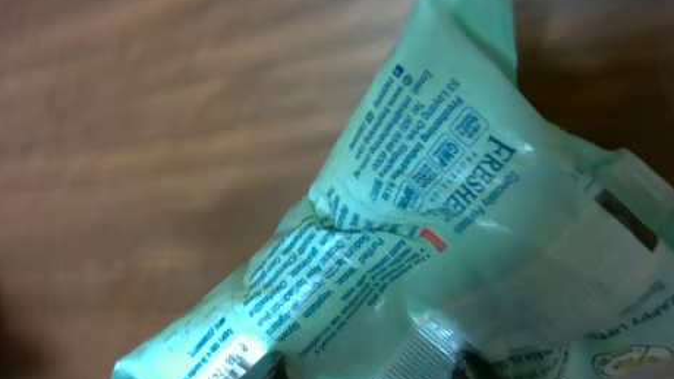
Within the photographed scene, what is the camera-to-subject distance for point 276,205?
125mm

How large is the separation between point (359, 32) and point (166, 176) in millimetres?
68

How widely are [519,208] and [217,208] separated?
84 millimetres

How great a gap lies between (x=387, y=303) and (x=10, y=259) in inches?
5.81

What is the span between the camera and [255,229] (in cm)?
13.0

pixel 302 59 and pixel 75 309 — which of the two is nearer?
pixel 302 59

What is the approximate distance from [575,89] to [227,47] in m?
0.08

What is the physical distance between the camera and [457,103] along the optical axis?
0.07 metres

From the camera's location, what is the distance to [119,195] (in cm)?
14.3

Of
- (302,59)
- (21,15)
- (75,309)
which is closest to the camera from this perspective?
(302,59)

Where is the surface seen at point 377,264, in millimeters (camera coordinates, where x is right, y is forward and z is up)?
(7, 86, -14)

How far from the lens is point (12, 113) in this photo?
148 mm

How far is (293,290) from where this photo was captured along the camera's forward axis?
0.295 feet

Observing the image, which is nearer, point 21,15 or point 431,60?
point 431,60

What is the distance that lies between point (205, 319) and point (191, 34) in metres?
0.07

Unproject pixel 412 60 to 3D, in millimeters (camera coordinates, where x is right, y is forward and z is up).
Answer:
(12, 75, 20)

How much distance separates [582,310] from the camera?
3.07 inches

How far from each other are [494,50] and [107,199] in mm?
119

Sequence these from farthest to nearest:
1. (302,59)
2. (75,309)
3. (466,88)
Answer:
(75,309) → (302,59) → (466,88)

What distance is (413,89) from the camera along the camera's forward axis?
0.08 m

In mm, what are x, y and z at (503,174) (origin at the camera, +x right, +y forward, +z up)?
(27, 75, 2)

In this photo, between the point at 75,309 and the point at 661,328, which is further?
the point at 75,309

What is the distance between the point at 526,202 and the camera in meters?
0.07
